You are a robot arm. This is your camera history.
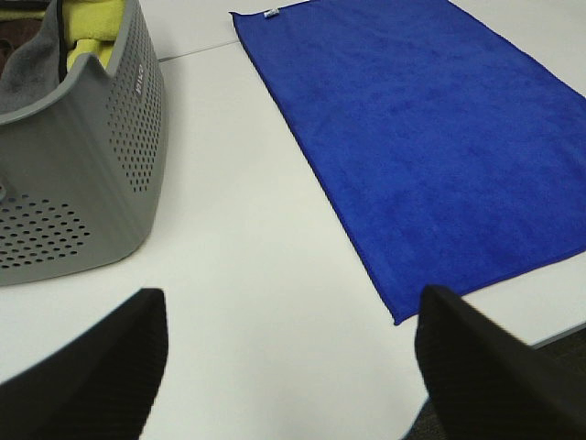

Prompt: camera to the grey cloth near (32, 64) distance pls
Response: 17.9 in.

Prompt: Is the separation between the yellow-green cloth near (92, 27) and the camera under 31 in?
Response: Yes.

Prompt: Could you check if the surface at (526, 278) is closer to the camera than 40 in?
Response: Yes.

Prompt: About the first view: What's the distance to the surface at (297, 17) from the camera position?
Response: 28.9 in.

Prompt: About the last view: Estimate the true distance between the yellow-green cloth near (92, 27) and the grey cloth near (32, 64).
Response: 2.8 in.

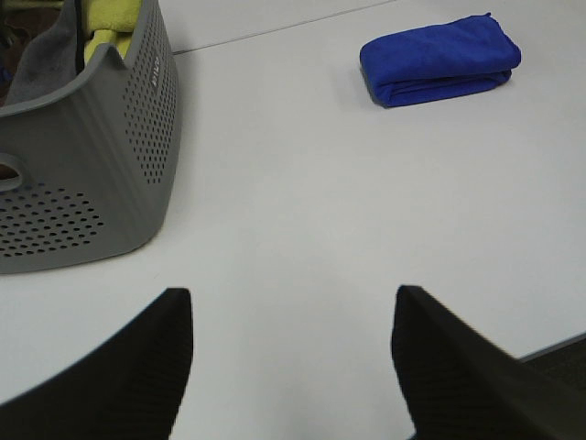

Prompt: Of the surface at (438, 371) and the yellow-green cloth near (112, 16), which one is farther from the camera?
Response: The yellow-green cloth near (112, 16).

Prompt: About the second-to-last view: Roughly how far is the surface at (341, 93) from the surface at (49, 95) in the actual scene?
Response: 14.9 in.

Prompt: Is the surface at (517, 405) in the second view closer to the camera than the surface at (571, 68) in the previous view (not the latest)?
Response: Yes.

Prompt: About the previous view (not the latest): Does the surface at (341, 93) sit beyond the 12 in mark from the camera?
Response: Yes.

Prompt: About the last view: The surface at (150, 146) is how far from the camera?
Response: 17.2 in.

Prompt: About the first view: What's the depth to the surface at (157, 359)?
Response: 4.4 in.

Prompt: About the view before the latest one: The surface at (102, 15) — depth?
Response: 18.7 in.

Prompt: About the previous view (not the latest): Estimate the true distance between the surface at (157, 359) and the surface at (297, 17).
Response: 27.9 in.

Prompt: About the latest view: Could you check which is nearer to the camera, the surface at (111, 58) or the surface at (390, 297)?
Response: The surface at (111, 58).

